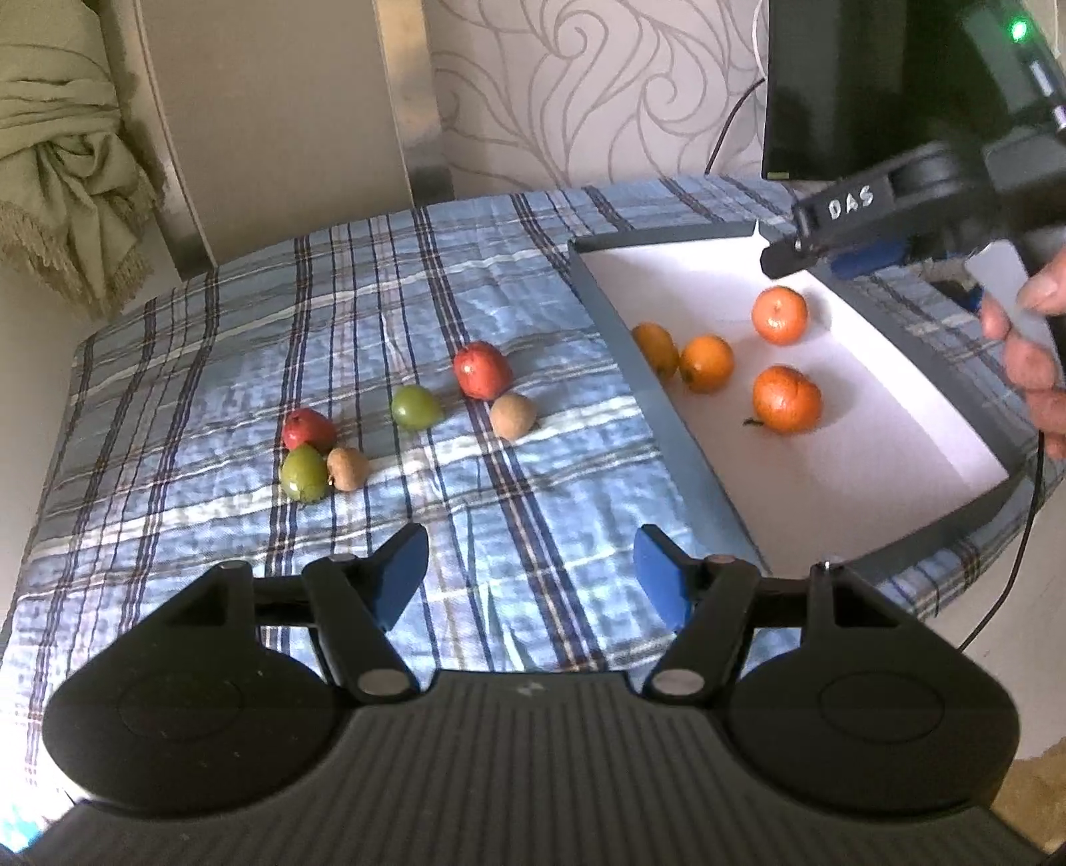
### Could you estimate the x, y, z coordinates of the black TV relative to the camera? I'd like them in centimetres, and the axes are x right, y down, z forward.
[53.6, -53.7, 51.8]

